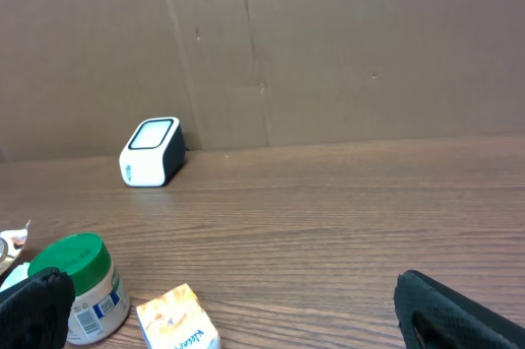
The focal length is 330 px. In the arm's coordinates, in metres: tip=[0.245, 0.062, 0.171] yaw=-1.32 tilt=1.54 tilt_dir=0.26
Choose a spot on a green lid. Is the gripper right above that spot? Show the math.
Green lid: pixel (76, 254)
Spot straight below the gripper: below the image
Gap right in the image ≈ -0.170 m
Gap up in the image ≈ 0.160 m
Image right, in the arm's axes = (cos(yaw), sin(yaw)) = (cos(-1.32), sin(-1.32)) = (0.248, -0.969)
Image up, in the arm's axes = (-sin(yaw), cos(yaw)) = (0.969, 0.248)
Move = gap right · image right + gap up · image up = -0.170 · (0.248, -0.969) + 0.160 · (0.969, 0.248) = (0.113, 0.204) m
New position = tip + move = (0.245, 0.062) + (0.113, 0.204) = (0.358, 0.266) m
Distance to move = √(0.113² + 0.204²) = 0.233 m
Lined up (within 0.02 m)? 0.233 ≥ 0.02, so no
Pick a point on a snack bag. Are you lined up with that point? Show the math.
Snack bag: pixel (178, 328)
Spot straight below the gripper: below the image
Gap right in the image ≈ -0.081 m
Gap up in the image ≈ 0.115 m
Image right, in the arm's axes = (cos(yaw), sin(yaw)) = (cos(-1.32), sin(-1.32)) = (0.248, -0.969)
Image up, in the arm's axes = (-sin(yaw), cos(yaw)) = (0.969, 0.248)
Move = gap right · image right + gap up · image up = -0.081 · (0.248, -0.969) + 0.115 · (0.969, 0.248) = (0.091, 0.107) m
New position = tip + move = (0.245, 0.062) + (0.091, 0.107) = (0.336, 0.169) m
Distance to move = √(0.091² + 0.107²) = 0.140 m
Lined up (within 0.02 m)? 0.140 ≥ 0.02, so no
